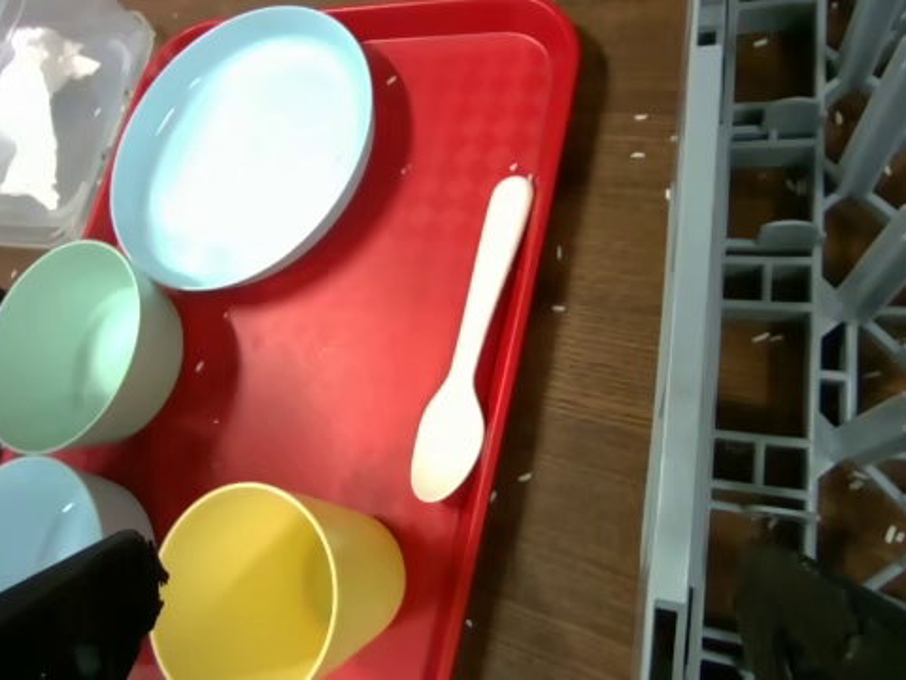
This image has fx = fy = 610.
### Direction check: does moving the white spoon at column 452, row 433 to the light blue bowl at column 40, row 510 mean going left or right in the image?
left

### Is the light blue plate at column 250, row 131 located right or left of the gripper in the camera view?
left

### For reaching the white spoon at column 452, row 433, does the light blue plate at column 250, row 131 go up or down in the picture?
down

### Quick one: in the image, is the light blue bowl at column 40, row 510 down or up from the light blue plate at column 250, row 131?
down

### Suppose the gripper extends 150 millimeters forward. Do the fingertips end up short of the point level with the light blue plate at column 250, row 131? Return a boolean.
true

